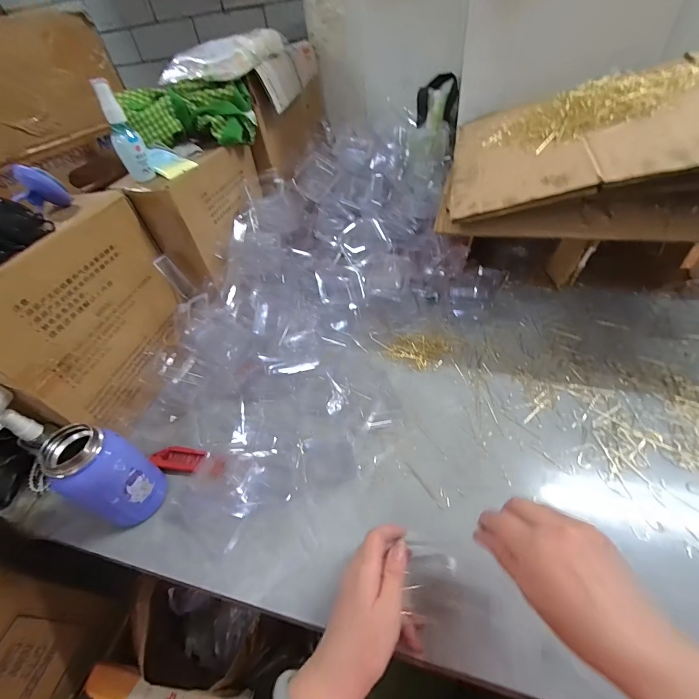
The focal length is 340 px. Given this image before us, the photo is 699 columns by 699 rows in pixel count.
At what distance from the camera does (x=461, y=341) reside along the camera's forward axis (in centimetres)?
57.6

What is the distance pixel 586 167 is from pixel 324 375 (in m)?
0.451

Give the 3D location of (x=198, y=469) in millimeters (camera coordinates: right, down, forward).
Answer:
(-195, 156, 434)

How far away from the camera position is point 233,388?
538 millimetres

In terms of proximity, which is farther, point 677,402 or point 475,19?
point 475,19

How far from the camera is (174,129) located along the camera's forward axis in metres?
0.584

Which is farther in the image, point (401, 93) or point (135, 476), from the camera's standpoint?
point (401, 93)

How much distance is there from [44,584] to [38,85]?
790 mm

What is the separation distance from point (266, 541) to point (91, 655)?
19.14 inches

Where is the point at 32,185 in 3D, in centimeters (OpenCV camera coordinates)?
(-41.4, -21.3, 43.8)

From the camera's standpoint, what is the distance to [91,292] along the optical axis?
45.6 cm

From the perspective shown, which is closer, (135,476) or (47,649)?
(135,476)

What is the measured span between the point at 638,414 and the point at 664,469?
79 millimetres

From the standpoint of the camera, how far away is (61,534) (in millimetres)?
427

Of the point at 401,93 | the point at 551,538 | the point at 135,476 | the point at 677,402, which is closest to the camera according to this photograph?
the point at 551,538

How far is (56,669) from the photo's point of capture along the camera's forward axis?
518 millimetres

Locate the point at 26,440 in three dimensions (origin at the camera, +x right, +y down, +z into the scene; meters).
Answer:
(-0.400, 0.113, 0.416)

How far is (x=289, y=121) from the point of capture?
74.5cm

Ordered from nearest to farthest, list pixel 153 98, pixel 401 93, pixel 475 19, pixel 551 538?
pixel 551 538 → pixel 153 98 → pixel 475 19 → pixel 401 93

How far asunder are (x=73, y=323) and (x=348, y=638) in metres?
0.474

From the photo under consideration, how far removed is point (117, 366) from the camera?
1.651 ft

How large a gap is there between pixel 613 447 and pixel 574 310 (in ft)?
0.916

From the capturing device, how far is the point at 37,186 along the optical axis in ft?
1.439
